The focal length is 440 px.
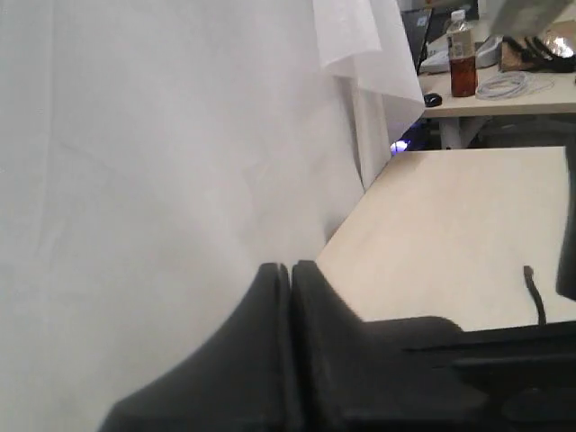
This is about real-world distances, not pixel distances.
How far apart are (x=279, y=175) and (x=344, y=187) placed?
20.8 centimetres

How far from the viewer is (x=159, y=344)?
0.41 metres

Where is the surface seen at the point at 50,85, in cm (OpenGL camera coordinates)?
(-17.1, 8.0, -32.5)

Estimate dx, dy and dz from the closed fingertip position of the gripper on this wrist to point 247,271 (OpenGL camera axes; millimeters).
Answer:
(-49, -59, -412)

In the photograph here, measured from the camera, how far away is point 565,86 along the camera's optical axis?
1102 mm

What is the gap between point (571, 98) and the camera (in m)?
1.03

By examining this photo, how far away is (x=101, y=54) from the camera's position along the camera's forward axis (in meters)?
0.36

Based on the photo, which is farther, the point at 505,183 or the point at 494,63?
the point at 494,63

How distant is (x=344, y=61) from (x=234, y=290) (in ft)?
1.41

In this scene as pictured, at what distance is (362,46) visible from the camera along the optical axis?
62.4 centimetres

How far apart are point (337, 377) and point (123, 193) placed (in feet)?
1.15

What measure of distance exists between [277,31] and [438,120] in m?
0.82

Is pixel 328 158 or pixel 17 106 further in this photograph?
pixel 328 158

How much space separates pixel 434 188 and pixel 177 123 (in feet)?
1.60

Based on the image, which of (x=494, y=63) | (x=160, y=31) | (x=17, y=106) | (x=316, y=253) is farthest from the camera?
(x=494, y=63)

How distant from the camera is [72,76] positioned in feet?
1.11

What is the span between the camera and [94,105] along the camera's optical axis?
0.36 m

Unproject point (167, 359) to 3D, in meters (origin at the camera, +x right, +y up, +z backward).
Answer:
(-0.112, -0.155, -0.423)

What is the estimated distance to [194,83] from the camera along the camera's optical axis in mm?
453

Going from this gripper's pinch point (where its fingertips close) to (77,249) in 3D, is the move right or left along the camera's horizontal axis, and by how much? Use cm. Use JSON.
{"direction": "left", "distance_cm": 16.3}

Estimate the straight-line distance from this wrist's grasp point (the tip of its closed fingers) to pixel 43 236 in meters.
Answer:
0.27

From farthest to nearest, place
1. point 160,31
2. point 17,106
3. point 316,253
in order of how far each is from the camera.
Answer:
point 316,253, point 160,31, point 17,106

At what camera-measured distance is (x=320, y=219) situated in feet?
2.29

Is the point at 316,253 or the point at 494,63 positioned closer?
the point at 316,253

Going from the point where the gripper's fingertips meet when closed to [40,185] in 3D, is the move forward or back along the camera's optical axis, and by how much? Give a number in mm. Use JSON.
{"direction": "forward", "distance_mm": 201}

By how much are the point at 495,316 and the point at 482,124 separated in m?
0.93

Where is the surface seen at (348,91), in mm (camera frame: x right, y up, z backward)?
(111, 185, -786)
